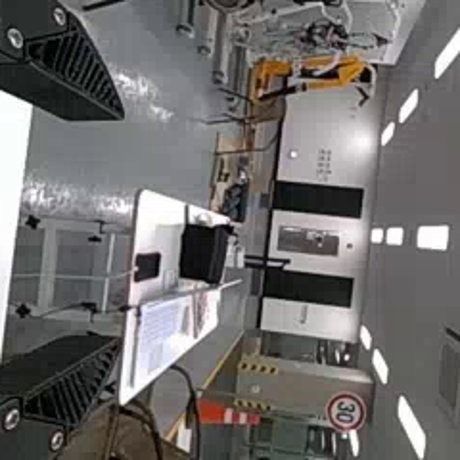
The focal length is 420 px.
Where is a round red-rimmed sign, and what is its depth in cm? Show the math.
Location: (345, 407)
Edge pixels: (326, 412), (365, 412)
Size in the image = 365 - 326 = 39 px
Actual size ~ 44.0 cm
Distance from the camera = focal length * actual size / size in the image = 420 * 44.0 / 39 = 473.8 cm
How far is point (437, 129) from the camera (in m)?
5.25
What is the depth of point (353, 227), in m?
8.15
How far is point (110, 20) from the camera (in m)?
2.21
